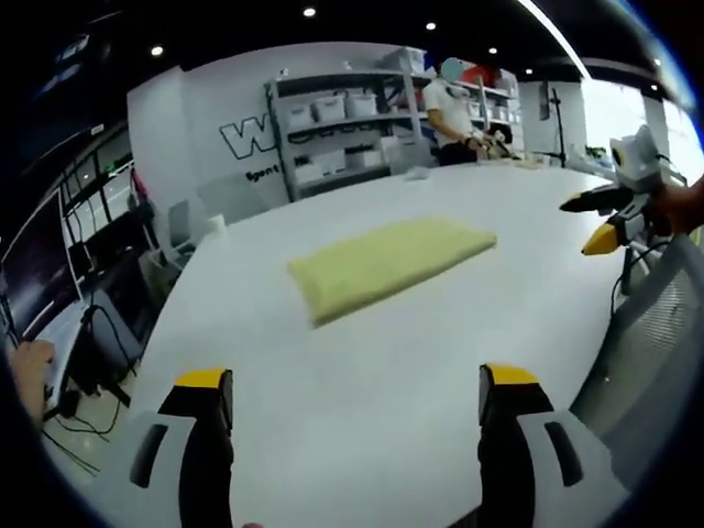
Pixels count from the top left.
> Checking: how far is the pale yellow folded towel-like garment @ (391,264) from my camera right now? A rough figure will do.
39 cm.
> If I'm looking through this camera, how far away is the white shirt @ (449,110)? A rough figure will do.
135 cm.
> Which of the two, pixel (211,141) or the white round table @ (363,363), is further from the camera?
Pixel (211,141).
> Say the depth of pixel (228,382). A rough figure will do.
9 cm.
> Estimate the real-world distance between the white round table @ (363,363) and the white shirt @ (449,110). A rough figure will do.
179 cm.
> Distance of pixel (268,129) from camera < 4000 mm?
Yes.
